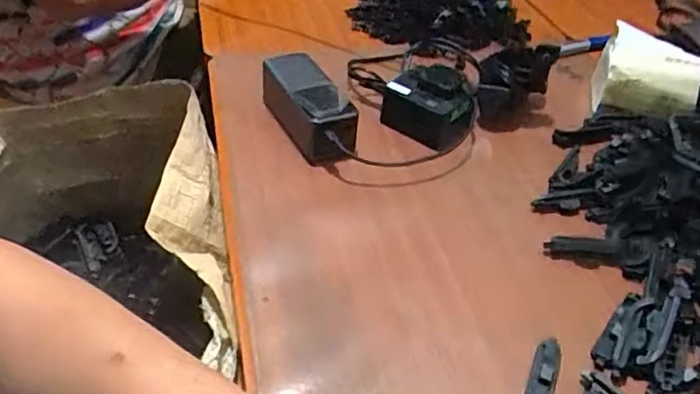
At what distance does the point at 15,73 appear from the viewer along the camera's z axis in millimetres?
936

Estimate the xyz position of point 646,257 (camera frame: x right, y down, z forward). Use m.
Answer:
(0.252, 0.051, 0.522)

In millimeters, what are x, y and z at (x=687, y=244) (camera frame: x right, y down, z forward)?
(281, 39, 513)

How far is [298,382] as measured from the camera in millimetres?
419

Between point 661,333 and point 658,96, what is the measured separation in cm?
34.8

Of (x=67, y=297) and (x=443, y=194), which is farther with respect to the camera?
(x=443, y=194)

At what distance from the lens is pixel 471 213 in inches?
22.75

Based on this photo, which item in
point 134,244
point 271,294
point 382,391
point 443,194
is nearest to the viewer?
point 382,391

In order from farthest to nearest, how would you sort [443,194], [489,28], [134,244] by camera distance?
1. [489,28]
2. [134,244]
3. [443,194]

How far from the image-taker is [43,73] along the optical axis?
0.942 meters

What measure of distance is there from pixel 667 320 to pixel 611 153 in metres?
0.234

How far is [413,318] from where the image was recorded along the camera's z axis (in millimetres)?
462

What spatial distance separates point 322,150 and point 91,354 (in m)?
0.341

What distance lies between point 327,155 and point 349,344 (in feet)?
0.744

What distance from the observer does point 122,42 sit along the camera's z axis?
37.48 inches

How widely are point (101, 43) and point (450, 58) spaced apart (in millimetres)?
527

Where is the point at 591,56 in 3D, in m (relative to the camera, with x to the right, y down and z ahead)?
(0.340, -0.198, 0.866)

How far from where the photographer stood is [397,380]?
1.358 ft

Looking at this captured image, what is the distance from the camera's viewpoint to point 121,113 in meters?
0.630

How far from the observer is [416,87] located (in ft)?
2.113

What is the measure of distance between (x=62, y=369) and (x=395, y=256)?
286 millimetres

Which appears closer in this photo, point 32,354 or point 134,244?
point 32,354
